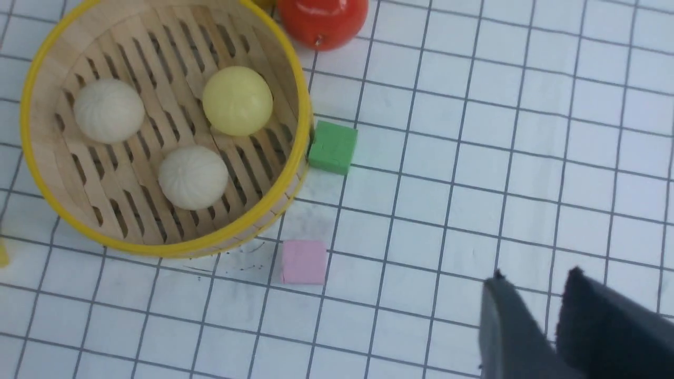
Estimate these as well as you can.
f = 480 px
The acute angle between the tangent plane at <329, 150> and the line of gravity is 89 degrees.
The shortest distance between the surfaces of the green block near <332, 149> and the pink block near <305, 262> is 2.4 in.
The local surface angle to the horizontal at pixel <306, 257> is 3 degrees.
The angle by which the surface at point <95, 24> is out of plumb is 12 degrees.
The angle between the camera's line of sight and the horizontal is 80 degrees.
